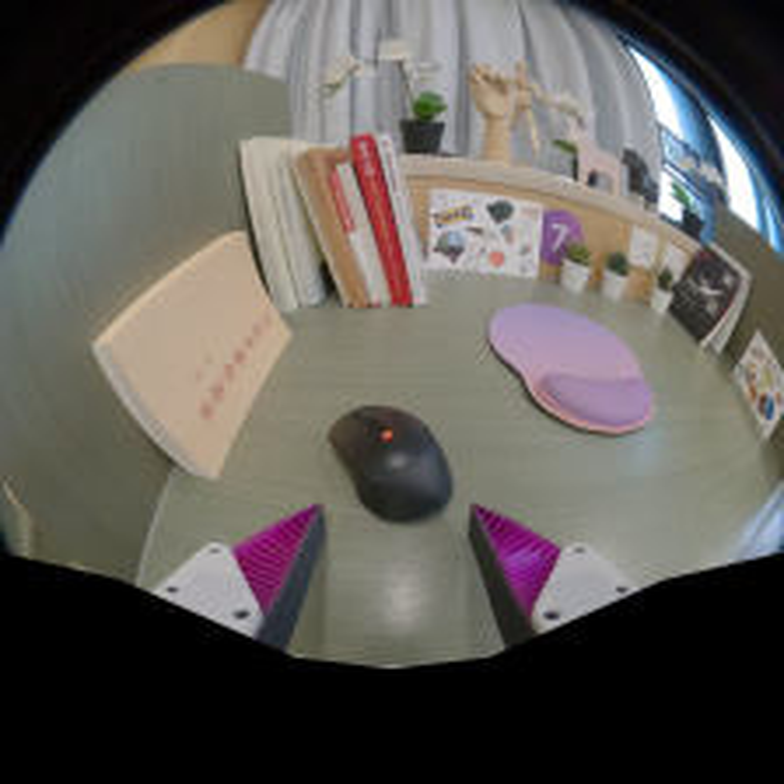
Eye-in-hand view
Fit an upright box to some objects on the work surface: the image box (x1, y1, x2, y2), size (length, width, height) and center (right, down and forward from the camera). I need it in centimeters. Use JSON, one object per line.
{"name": "black computer mouse", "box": [329, 406, 452, 522], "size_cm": [9.5, 5.9, 4.0], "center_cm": [-0.2, 5.0, 21.7]}

